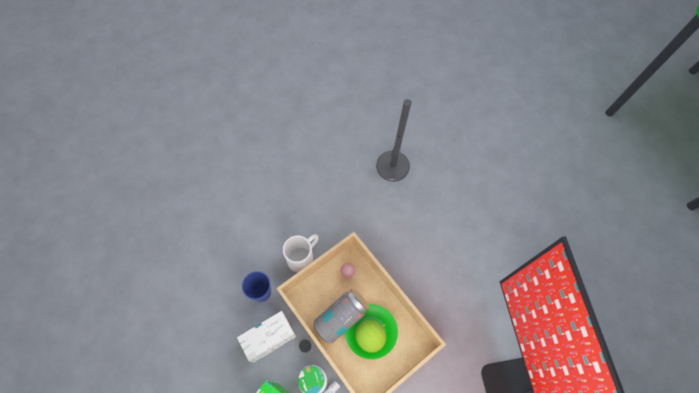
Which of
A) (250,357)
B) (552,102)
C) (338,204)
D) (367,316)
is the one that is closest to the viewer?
(250,357)

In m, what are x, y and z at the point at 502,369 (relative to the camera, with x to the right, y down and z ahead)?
(0.400, 0.455, 1.207)

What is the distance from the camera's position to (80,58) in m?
1.594

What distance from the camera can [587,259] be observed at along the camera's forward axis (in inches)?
52.79

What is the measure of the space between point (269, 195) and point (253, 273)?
0.279 m

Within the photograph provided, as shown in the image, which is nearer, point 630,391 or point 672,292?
point 630,391

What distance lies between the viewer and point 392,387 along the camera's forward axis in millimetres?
1125

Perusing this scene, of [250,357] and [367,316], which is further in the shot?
[367,316]

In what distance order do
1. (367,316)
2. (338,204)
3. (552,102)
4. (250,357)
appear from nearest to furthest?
(250,357)
(367,316)
(338,204)
(552,102)

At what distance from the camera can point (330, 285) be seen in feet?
4.247

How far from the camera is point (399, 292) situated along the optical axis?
1.220 meters

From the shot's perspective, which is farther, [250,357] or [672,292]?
[672,292]

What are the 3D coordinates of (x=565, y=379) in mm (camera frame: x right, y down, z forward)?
(436, 369, 927)

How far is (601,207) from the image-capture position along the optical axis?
140.7 cm

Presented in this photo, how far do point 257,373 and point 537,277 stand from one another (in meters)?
0.739

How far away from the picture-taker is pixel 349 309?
1161mm

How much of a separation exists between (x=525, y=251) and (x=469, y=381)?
0.407 m

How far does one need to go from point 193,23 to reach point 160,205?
0.710m

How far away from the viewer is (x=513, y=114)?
1535mm

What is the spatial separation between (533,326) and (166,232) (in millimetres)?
1018

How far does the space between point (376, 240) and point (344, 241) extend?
0.124m

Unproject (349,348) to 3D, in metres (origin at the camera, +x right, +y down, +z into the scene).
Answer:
(-0.001, 0.405, 1.228)

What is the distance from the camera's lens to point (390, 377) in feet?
3.942
